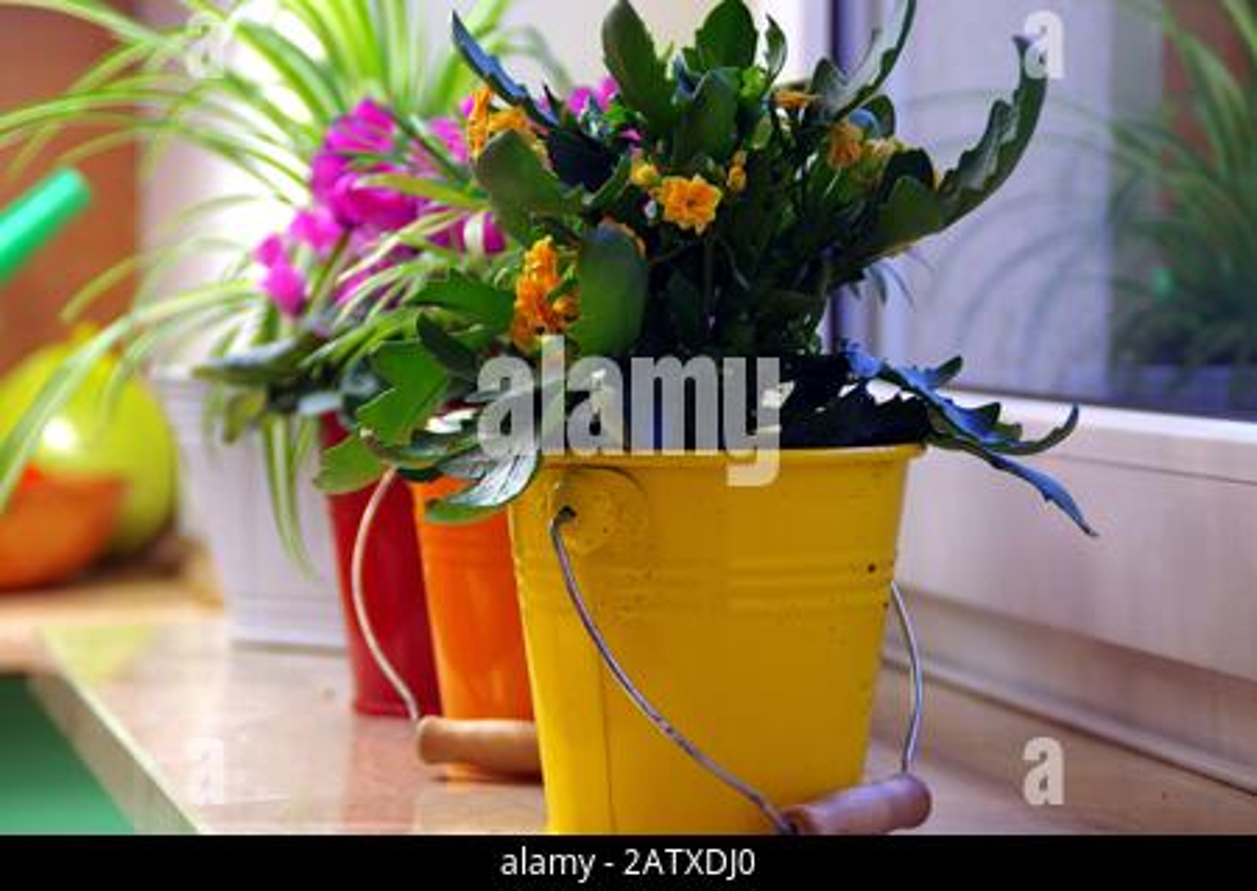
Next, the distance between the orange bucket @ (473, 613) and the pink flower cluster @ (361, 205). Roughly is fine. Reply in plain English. Close to 214 millimeters.
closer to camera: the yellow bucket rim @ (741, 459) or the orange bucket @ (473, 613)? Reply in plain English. The yellow bucket rim is closer.
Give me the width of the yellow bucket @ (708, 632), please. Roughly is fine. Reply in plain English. roughly 145 millimeters
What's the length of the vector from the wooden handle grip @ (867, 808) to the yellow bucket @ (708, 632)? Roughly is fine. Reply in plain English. roughly 82 millimeters
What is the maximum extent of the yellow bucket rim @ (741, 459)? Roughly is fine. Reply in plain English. Around 128 millimeters long.
